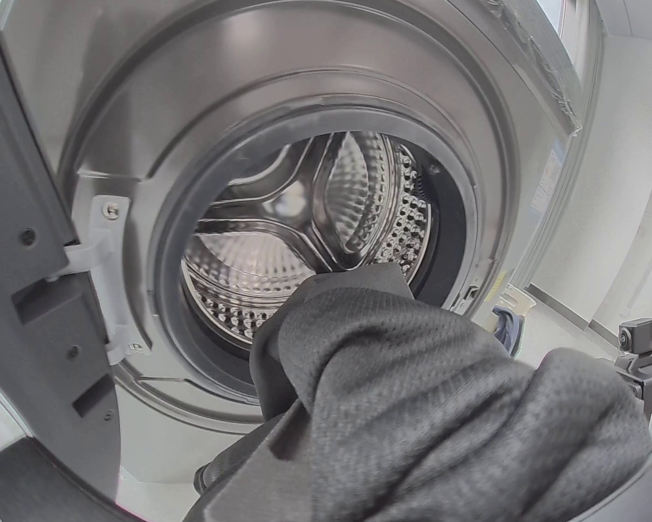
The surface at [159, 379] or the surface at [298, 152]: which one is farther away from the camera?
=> surface at [298, 152]
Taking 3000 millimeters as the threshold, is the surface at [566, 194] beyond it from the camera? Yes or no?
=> no
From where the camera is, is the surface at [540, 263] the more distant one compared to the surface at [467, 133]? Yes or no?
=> yes
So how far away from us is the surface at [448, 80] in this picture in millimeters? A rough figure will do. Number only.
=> 139
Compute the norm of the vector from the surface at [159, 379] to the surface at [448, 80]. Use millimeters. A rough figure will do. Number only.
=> 357
